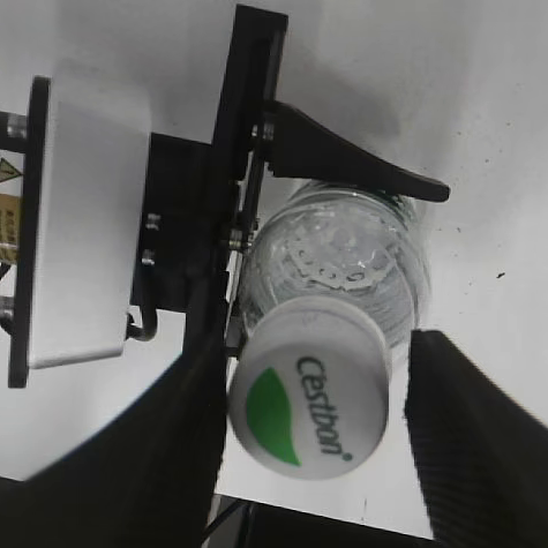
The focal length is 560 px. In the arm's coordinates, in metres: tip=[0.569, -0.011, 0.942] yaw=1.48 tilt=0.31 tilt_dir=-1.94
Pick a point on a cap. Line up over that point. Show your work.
Cap: pixel (310, 398)
Where the gripper would land: (318, 374)
Offset right in the picture ≈ 0.003 m
Offset up in the picture ≈ 0.003 m
Picture right, in the arm's axes = (cos(yaw), sin(yaw)) = (cos(1.48), sin(1.48)) = (0.091, 0.996)
Picture up, in the arm's axes = (-sin(yaw), cos(yaw)) = (-0.996, 0.091)
Move = offset right · picture right + offset up · picture up = 0.003 · (0.091, 0.996) + 0.003 · (-0.996, 0.091) = (-0.003, 0.003) m
Target = tip + move = (0.569, -0.011) + (-0.003, 0.003) = (0.566, -0.008) m
Length of the move = √((-0.003)² + 0.003²) = 0.004 m
Already lined up (within 0.02 m)? 0.004 < 0.02, so yes
